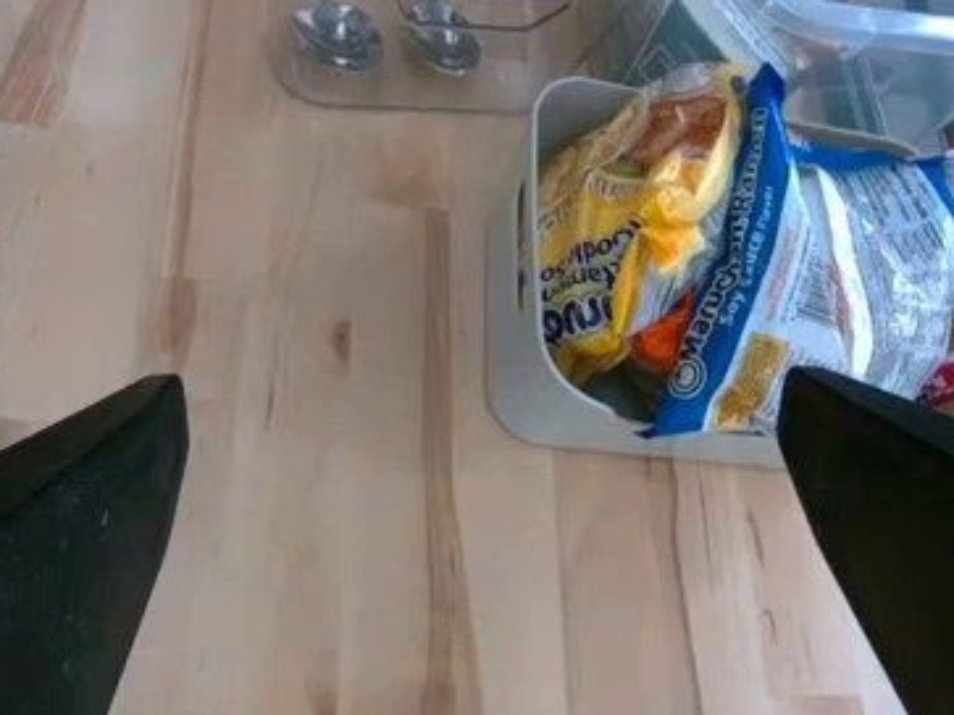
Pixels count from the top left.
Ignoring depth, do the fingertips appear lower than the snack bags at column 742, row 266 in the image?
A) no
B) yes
B)
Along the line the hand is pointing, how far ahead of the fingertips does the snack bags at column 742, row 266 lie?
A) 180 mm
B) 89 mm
A)
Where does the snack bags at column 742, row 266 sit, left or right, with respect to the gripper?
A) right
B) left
A)
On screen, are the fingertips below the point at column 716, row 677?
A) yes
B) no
B)
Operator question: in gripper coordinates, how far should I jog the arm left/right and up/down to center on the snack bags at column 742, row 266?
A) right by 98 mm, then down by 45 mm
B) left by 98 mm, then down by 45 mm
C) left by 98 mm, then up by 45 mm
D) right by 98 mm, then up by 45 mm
A)
